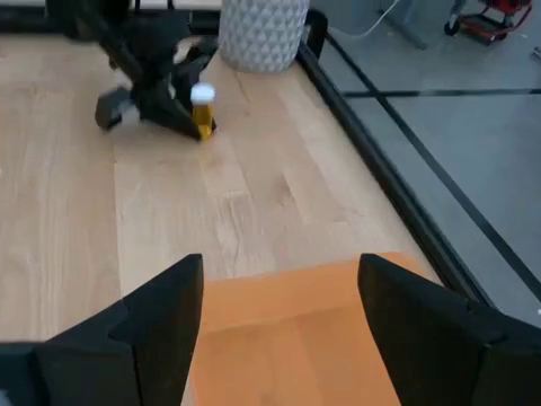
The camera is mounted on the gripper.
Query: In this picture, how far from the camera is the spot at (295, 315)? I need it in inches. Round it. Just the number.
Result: 12
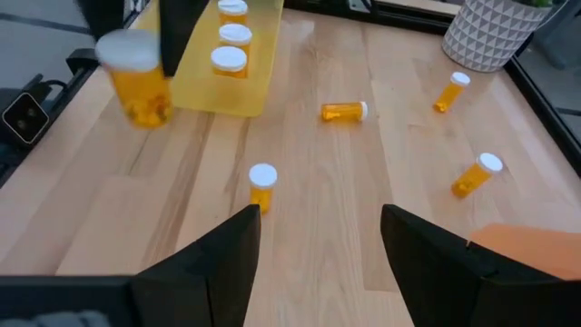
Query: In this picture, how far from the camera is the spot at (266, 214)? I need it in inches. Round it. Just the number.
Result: 13
